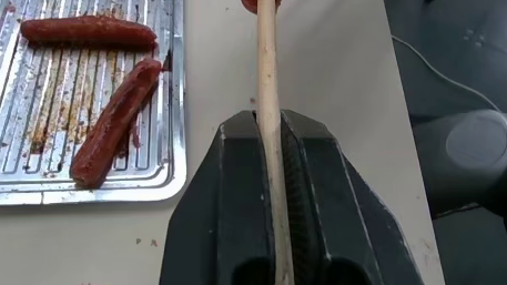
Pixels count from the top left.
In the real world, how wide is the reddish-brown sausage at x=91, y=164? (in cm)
1.9 cm or so.
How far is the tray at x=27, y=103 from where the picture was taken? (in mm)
Looks like 266 mm.
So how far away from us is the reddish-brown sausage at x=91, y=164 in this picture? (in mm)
The depth is 234 mm.
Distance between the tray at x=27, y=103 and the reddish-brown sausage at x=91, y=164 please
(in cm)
Around 6.7 cm, point to point.
